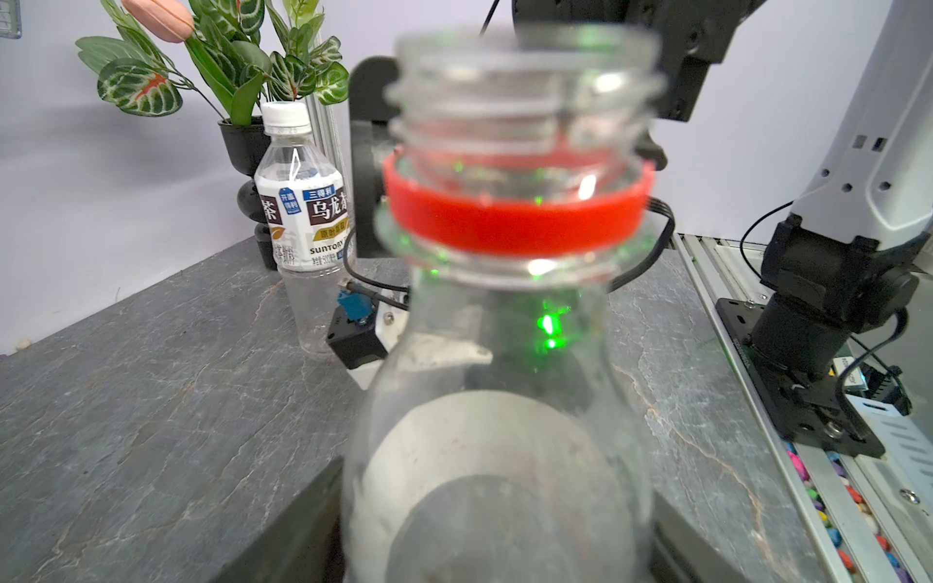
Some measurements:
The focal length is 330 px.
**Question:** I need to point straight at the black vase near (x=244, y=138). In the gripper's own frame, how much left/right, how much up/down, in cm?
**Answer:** 26.1 cm to the left; 6.1 cm up.

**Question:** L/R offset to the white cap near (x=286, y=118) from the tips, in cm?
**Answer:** 13.4 cm to the left.

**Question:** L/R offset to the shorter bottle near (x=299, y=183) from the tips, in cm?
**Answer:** 13.1 cm to the left.

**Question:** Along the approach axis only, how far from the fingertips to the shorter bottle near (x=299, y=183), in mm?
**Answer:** Roughly 194 mm.

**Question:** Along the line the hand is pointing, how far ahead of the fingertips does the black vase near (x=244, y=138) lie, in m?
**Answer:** Roughly 0.347 m.

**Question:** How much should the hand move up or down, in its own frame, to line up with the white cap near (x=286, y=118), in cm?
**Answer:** 8.3 cm up.

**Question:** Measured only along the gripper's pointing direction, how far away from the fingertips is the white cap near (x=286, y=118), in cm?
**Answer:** Roughly 20.2 cm.

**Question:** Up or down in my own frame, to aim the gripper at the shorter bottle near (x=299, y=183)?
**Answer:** Up.

